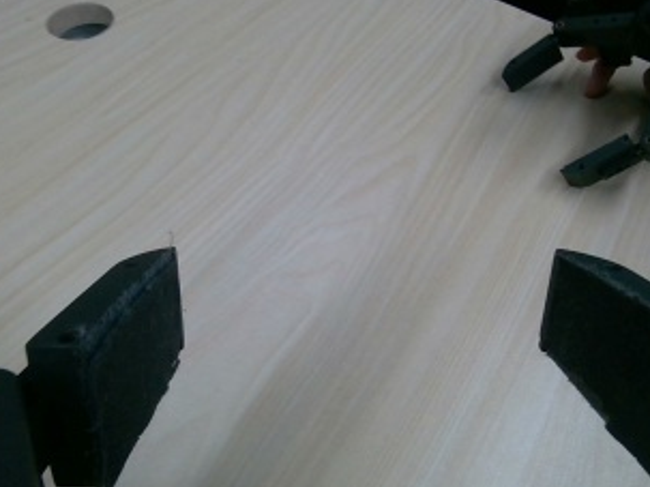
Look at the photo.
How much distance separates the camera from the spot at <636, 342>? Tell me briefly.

About 2.9in.

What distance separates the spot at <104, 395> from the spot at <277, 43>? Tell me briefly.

I'd say 13.5in.

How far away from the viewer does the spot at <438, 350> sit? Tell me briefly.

Close to 9.3in.

